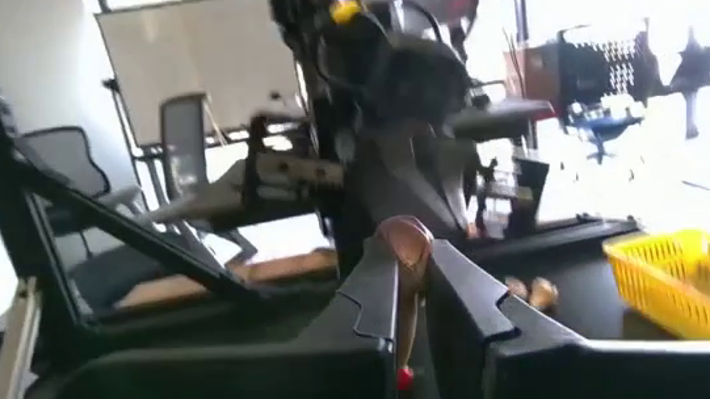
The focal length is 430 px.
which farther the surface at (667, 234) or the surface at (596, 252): the surface at (596, 252)
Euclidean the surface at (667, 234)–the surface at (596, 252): 11.1 centimetres
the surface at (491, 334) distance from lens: 6.0 centimetres
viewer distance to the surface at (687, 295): 32.8 centimetres
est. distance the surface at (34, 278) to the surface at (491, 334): 56.4 centimetres
